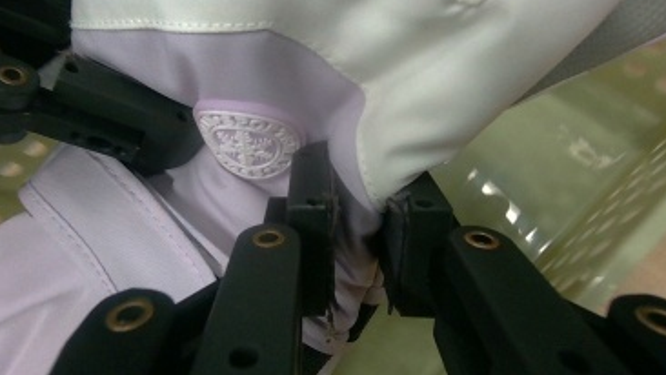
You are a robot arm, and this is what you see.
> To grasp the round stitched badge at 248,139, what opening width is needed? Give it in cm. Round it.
2 cm
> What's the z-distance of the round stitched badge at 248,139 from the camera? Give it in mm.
86 mm
